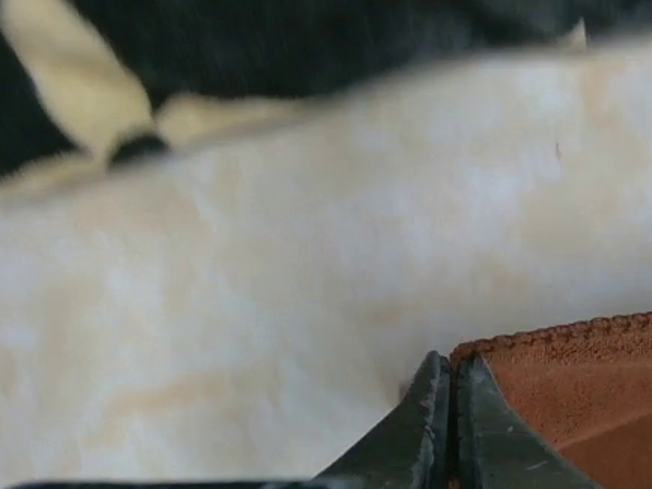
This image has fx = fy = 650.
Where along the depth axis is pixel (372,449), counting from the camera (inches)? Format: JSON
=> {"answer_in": 3.5}
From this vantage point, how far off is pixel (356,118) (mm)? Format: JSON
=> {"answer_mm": 313}
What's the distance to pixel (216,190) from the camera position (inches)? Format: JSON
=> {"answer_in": 12.2}
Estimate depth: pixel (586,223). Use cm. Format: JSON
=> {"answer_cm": 28.1}
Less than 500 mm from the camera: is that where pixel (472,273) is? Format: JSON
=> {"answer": true}
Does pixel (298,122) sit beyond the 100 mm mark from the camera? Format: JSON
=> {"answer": true}
